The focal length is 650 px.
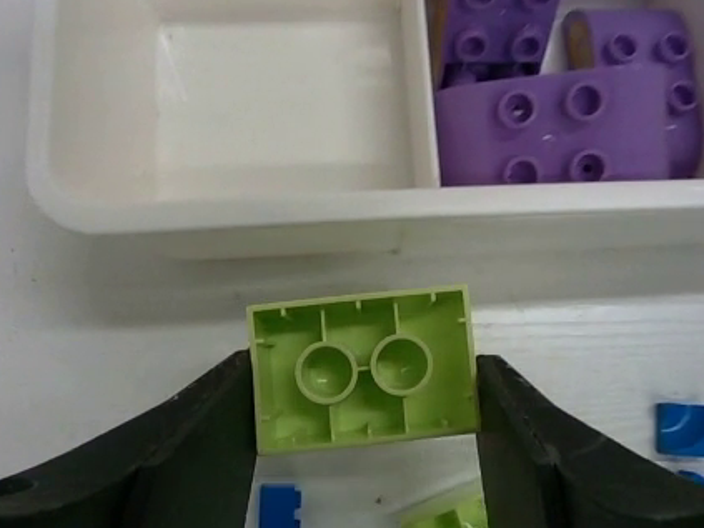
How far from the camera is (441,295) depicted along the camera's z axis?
0.144m

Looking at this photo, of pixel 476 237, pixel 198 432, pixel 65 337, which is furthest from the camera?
pixel 65 337

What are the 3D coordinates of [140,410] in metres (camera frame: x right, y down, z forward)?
(-0.061, 0.042, 0.191)

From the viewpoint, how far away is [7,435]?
0.189 meters

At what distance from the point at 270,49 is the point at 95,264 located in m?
0.086

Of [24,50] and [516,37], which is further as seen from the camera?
[24,50]

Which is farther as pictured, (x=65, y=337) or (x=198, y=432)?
(x=65, y=337)

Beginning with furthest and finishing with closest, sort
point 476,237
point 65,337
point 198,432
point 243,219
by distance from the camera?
point 65,337, point 476,237, point 243,219, point 198,432

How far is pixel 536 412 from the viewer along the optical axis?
10.3 centimetres

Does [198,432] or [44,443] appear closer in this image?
[198,432]

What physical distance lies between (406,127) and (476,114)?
0.161 feet

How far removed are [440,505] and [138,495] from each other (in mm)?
124

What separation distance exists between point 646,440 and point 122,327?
0.531ft

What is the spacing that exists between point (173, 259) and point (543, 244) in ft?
0.358

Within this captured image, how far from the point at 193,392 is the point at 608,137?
111mm

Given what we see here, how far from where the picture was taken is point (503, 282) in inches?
7.90

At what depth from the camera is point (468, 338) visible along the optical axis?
14.0 cm

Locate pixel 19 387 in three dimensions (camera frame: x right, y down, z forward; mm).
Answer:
(-95, 36, 192)

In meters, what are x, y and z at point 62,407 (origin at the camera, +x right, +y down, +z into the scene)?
(-0.083, 0.041, 0.191)

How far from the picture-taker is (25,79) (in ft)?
0.700

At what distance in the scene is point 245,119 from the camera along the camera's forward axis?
0.208 m

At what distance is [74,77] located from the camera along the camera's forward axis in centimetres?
15.6

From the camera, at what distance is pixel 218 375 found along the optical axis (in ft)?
0.420
